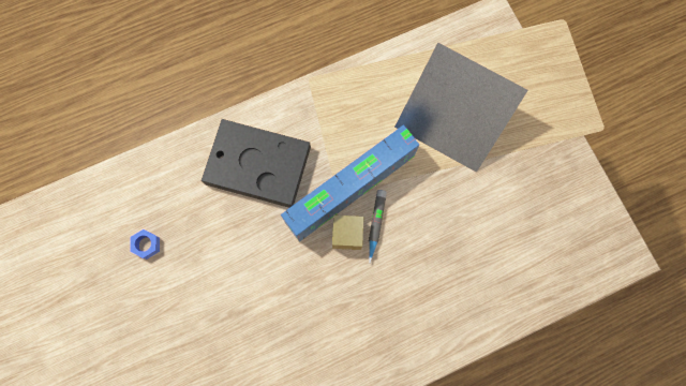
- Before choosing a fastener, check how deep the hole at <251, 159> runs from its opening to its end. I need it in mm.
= 6
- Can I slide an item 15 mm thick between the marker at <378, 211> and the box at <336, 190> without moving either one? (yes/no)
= No
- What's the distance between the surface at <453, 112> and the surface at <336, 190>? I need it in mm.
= 225
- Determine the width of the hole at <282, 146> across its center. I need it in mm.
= 14
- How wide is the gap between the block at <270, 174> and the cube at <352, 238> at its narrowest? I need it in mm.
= 67
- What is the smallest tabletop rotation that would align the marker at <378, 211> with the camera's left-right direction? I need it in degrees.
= 80
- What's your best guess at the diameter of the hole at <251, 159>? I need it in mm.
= 39
